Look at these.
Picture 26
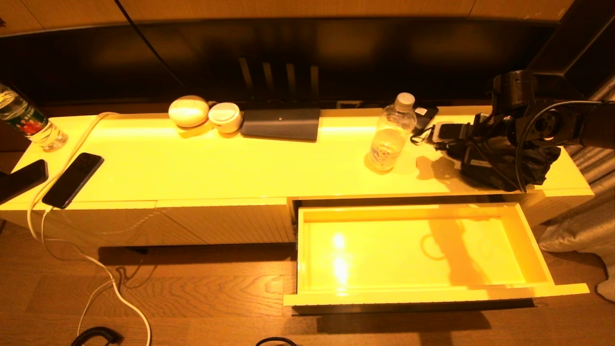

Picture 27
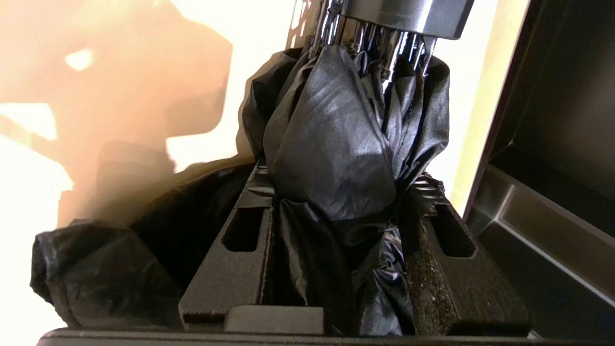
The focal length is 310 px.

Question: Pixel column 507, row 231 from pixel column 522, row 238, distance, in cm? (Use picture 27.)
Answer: 2.8 centimeters

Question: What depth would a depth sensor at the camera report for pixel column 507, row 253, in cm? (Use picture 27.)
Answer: 56.2 centimeters

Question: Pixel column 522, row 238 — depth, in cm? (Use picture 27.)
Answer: 56.2 centimeters

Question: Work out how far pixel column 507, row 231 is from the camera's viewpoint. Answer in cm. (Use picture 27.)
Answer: 58.6 centimeters

